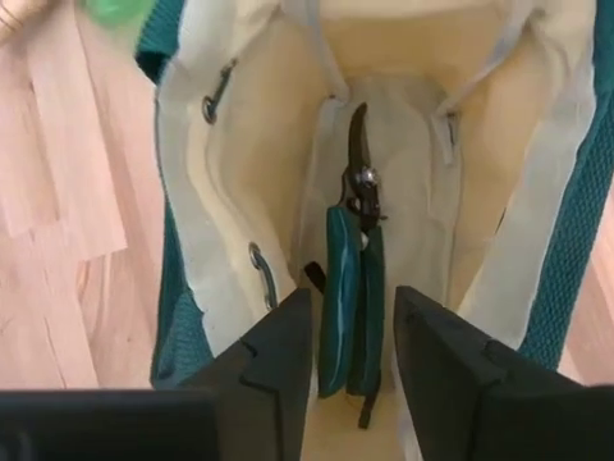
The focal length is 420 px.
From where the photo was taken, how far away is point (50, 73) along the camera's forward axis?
30.8cm

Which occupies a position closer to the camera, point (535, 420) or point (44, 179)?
point (535, 420)

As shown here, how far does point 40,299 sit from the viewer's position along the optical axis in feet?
0.986

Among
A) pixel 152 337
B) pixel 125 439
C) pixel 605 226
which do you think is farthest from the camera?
pixel 152 337

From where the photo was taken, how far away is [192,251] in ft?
0.396

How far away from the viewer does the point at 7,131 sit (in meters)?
0.313

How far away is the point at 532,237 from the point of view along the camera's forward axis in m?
0.110

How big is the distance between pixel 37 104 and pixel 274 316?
0.316 m

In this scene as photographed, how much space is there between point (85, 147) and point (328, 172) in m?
0.180

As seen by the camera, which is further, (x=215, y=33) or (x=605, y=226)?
(x=605, y=226)

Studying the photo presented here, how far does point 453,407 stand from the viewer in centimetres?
7.0

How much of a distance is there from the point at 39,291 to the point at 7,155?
0.105 m

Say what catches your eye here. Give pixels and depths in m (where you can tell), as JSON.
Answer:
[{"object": "pruning shears", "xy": [351, 301]}, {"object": "gardening bag", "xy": [576, 219], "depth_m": 0.116}]

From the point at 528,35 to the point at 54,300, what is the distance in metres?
0.322

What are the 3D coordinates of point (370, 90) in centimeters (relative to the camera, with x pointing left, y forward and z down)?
(-3.8, 24.4, -8.3)

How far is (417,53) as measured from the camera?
19.9 centimetres

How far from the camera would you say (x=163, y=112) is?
0.396 ft

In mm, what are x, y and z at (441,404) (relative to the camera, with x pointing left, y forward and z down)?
(-25, 75, 32)
